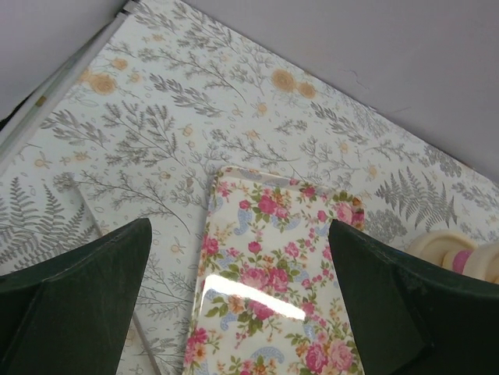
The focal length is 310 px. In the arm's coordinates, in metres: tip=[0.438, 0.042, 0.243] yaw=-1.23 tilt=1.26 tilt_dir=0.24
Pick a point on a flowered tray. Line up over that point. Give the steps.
Flowered tray: pixel (269, 314)
Going straight down, the gripper lands at: (182, 272)
Error right in the image: about 0.103 m
Error up in the image: about -0.044 m
Image right, in the arm's axes = (cos(yaw), sin(yaw)) = (cos(-1.23), sin(-1.23)) = (0.334, -0.942)
Image up, in the arm's axes = (-sin(yaw), cos(yaw)) = (0.942, 0.334)
Move = error right * image right + error up * image up = 0.103 * (0.334, -0.942) + (-0.044) * (0.942, 0.334) = (-0.007, -0.112) m
Goal = tip + move = (0.438, 0.042) + (-0.007, -0.112) = (0.431, -0.070) m
Distance to move = sqrt((-0.007)^2 + (-0.112)^2) = 0.112 m
Lined up before the move (within 0.02 m)? 0.112 >= 0.02, so no
